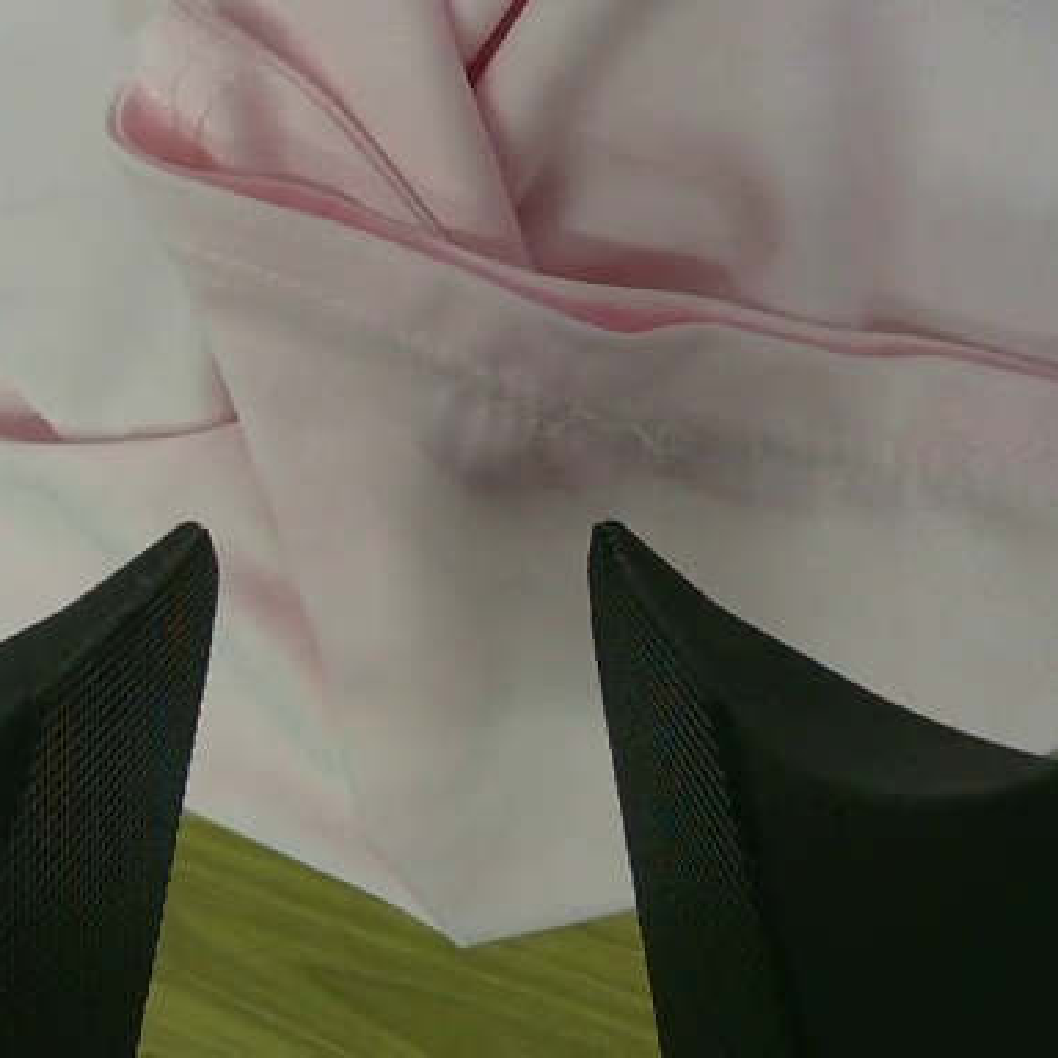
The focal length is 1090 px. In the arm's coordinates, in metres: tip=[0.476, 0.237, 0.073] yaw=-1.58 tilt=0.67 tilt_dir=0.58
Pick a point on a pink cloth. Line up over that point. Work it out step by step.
Pink cloth: at (759, 150)
Where the gripper would land: (520, 426)
Offset right in the image ≈ 0.038 m
Offset up in the image ≈ 0.050 m
Image right, in the arm's axes = (cos(yaw), sin(yaw)) = (cos(-1.58), sin(-1.58)) = (-0.009, -1.000)
Image up, in the arm's axes = (-sin(yaw), cos(yaw)) = (1.000, -0.009)
Move = offset right × image right + offset up × image up = 0.038 × (-0.009, -1.000) + 0.050 × (1.000, -0.009) = (0.050, -0.038) m
New position = tip + move = (0.476, 0.237) + (0.050, -0.038) = (0.526, 0.199) m
Length of the move = √(0.050² + (-0.038)²) = 0.063 m
Lined up to begin with (within 0.02 m)? 0.063 ≥ 0.02, so no
